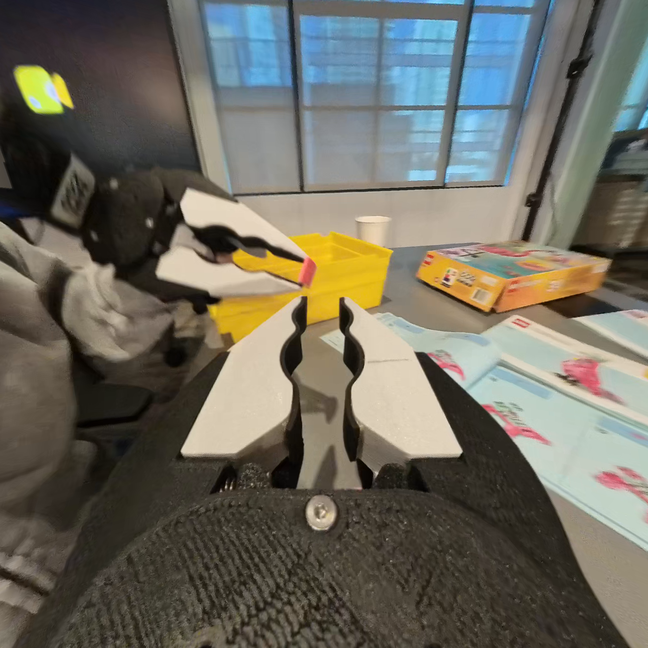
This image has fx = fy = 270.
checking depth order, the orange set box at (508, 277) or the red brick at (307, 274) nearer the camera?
the red brick
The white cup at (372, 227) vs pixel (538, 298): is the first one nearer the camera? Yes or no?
no
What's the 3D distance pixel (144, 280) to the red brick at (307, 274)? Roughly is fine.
12 cm
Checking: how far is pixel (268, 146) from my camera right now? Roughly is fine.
259 cm
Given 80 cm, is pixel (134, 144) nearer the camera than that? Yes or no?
no
